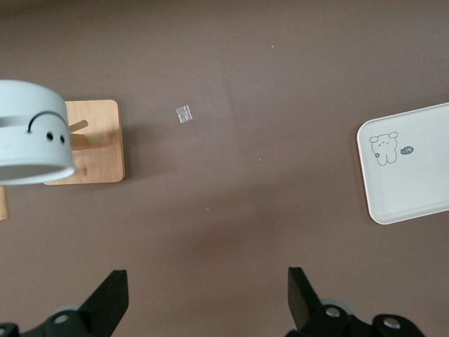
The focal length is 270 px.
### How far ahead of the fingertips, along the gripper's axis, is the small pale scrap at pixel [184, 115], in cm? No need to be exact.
38

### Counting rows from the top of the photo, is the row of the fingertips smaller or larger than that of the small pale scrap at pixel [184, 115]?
larger

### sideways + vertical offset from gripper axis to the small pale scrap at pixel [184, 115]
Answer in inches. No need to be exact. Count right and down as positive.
[-3, -5]

